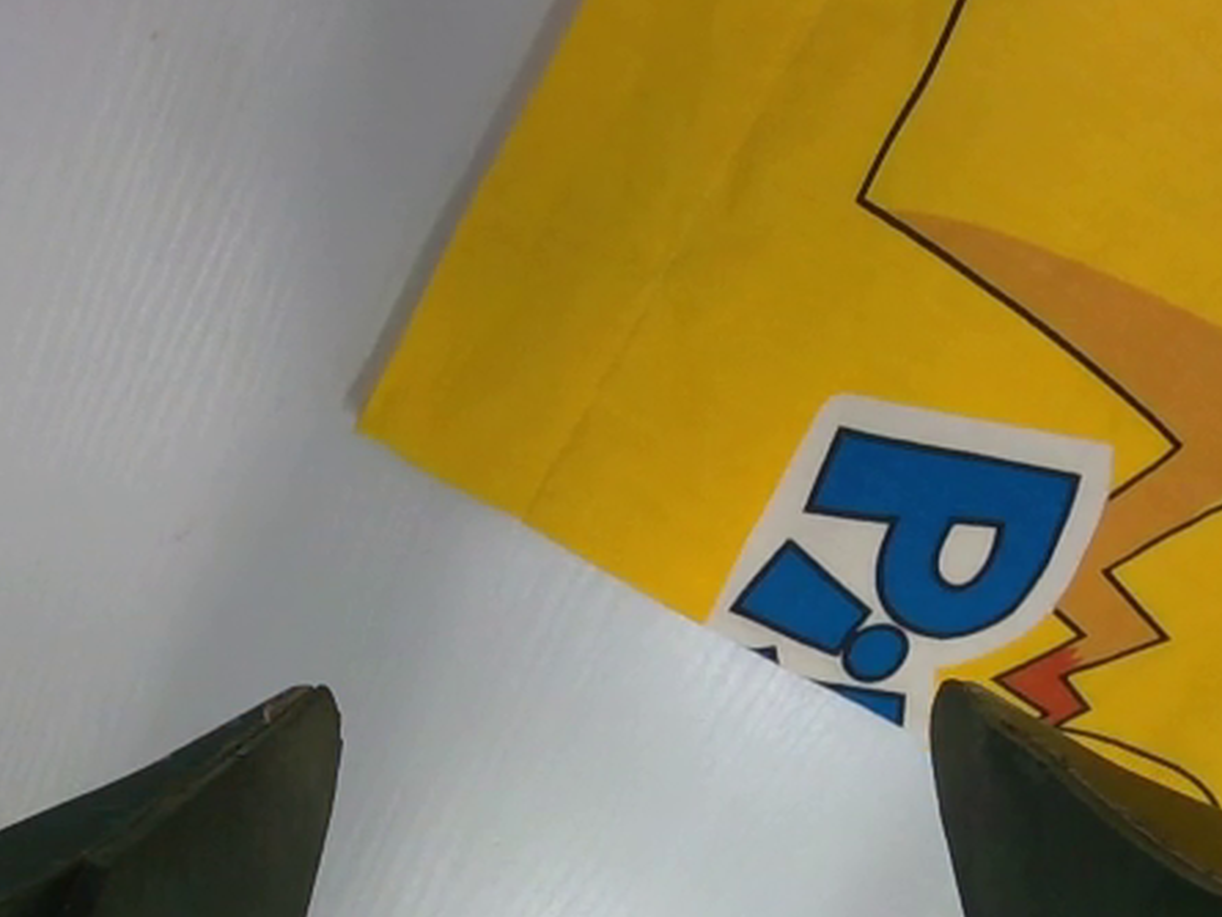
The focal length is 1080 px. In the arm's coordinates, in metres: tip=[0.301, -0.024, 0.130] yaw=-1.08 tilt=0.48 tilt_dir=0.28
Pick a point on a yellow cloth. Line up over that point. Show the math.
Yellow cloth: pixel (1132, 185)
Spot straight below the gripper: (584, 466)
Error right in the picture ≈ 0.121 m
Error up in the picture ≈ 0.061 m
Picture right, in the arm's axes = (cos(yaw), sin(yaw)) = (cos(-1.08), sin(-1.08)) = (0.471, -0.882)
Picture up, in the arm's axes = (-sin(yaw), cos(yaw)) = (0.882, 0.471)
Move = error right · picture right + error up · picture up = 0.121 · (0.471, -0.882) + 0.061 · (0.882, 0.471) = (0.111, -0.078) m
Target = tip + move = (0.301, -0.024) + (0.111, -0.078) = (0.412, -0.102) m
Distance to move = √(0.111² + (-0.078)²) = 0.136 m
Lined up already (within 0.02 m)? 0.136 ≥ 0.02, so no
